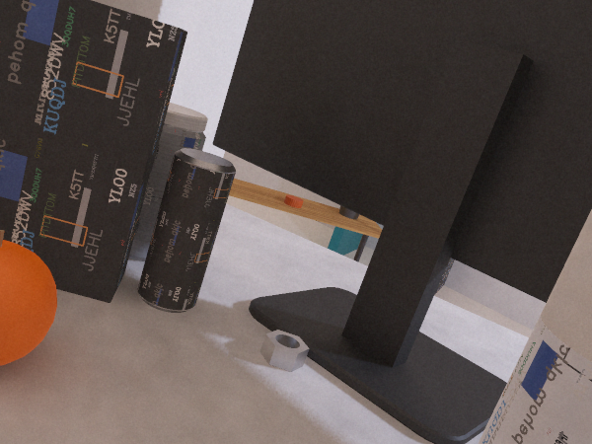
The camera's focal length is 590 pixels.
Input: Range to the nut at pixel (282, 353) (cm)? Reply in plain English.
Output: It's roughly 46.2cm from the lens.
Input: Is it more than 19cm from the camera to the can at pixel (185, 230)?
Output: Yep
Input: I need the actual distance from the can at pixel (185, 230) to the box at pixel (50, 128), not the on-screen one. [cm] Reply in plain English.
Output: Roughly 13.0cm.
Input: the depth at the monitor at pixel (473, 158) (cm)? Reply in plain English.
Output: Its depth is about 47.1cm.
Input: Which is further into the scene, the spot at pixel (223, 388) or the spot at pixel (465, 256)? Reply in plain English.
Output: The spot at pixel (465, 256) lies farther out.
